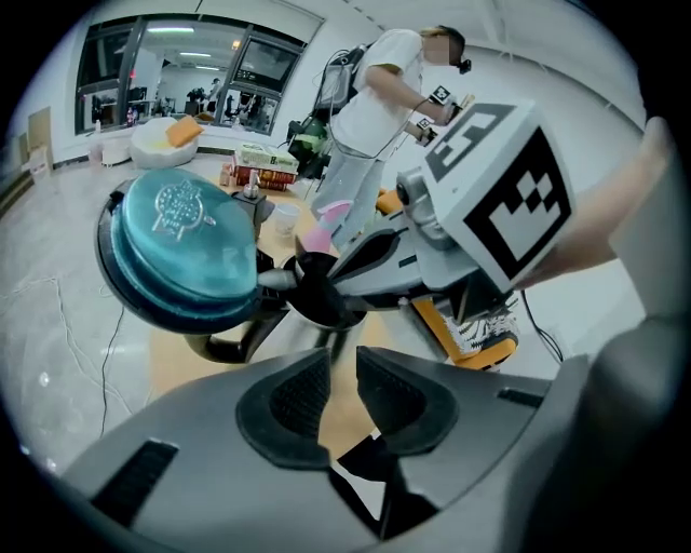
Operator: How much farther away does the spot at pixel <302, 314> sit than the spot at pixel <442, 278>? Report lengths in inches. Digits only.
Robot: 1.4
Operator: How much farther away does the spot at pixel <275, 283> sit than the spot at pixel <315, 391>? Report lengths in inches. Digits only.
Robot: 2.4
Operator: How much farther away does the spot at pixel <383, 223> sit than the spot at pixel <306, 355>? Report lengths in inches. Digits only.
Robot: 3.2
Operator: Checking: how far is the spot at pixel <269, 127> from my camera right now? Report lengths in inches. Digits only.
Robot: 80.8
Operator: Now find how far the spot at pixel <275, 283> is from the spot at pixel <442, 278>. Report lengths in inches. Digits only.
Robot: 4.8
